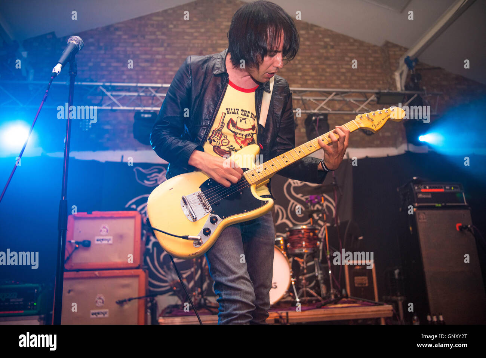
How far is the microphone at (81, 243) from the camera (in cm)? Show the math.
Edges: (68, 241), (91, 241)
Physical size across the view ≈ 28.6 cm
Apparent size = 91 − 68 = 23 px
Focal length ≈ 330 px
Depth = focal length × physical size / apparent size = 330 × 28.6 / 23 = 410.3 cm
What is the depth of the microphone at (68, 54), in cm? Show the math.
Edges: (82, 39), (51, 74)
Physical size across the view ≈ 27.9 cm
Apparent size = √((82 − 51)² + (74 − 39)²) = 47 px
Depth = focal length × physical size / apparent size = 330 × 27.9 / 47 = 195.9 cm
